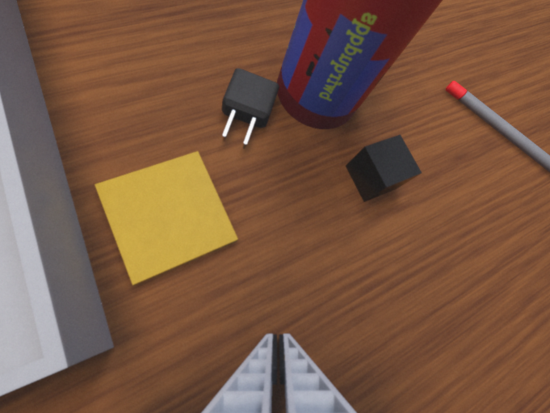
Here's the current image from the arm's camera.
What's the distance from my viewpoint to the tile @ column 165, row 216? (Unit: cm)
~16.5 centimetres
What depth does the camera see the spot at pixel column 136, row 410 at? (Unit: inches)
~5.6 inches
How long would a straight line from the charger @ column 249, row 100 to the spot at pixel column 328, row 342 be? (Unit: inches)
~5.6 inches
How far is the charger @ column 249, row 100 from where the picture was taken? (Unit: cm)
~18.6 centimetres
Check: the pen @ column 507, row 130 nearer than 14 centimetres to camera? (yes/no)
no
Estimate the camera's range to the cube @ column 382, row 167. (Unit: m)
~0.179 metres
